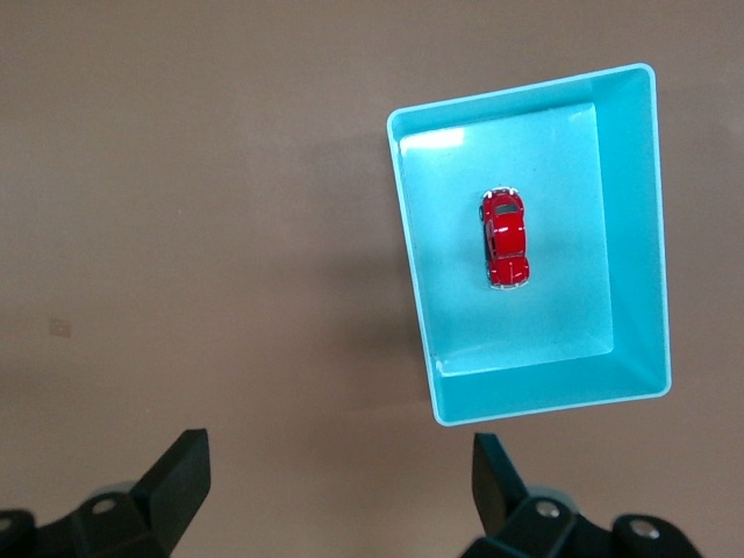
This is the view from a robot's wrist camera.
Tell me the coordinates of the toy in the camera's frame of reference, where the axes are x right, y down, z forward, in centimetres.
(14.3, -4.7, 49.1)

